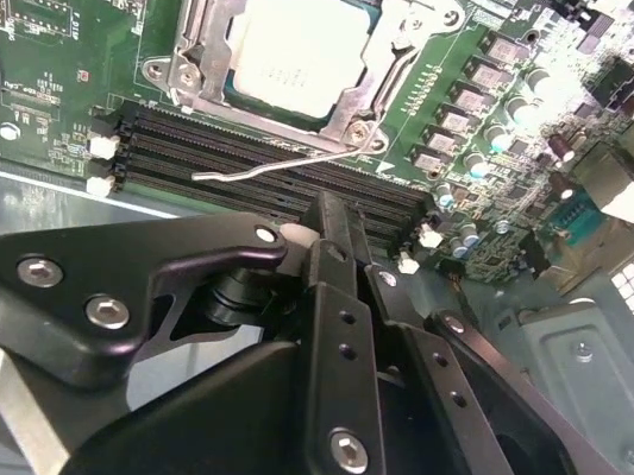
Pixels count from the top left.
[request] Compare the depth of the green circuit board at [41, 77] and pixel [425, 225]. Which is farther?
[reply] Pixel [425, 225].
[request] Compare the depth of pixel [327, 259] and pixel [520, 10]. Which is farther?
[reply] Pixel [520, 10].
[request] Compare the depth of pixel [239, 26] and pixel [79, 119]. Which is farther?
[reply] Pixel [79, 119].
